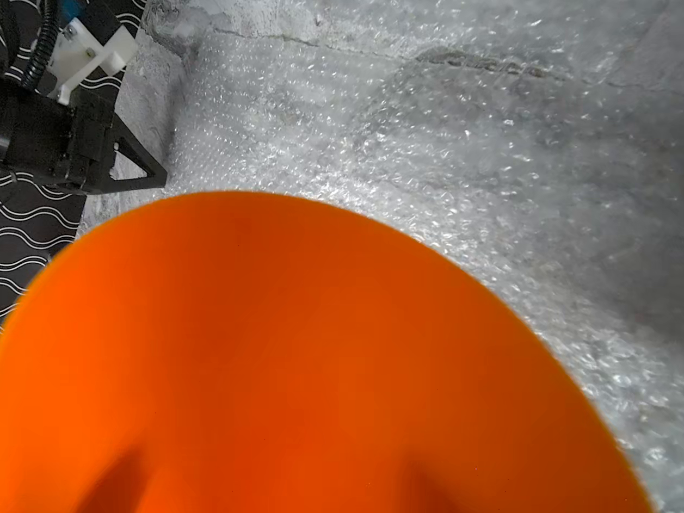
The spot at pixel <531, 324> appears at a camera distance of 19 centimetres.
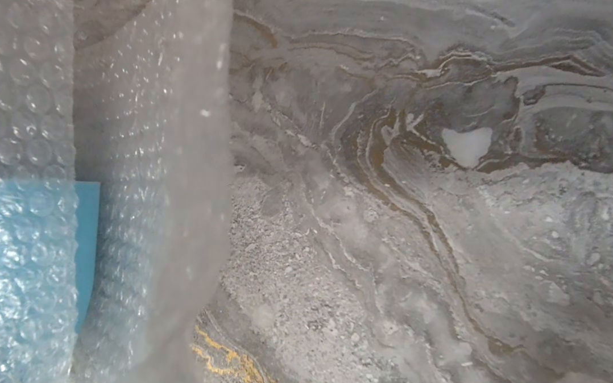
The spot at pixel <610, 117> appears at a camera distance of 21 centimetres.
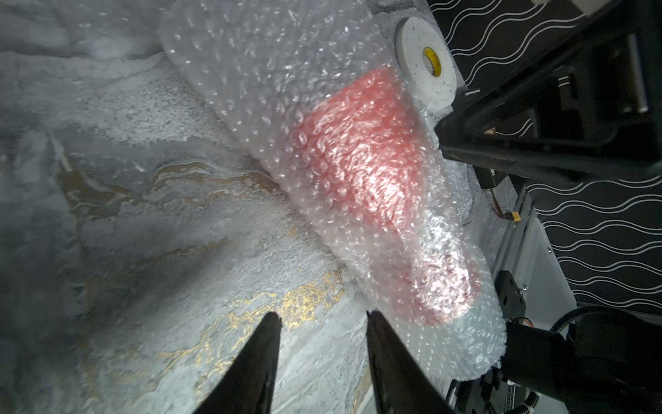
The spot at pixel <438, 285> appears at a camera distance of 15 centimetres.
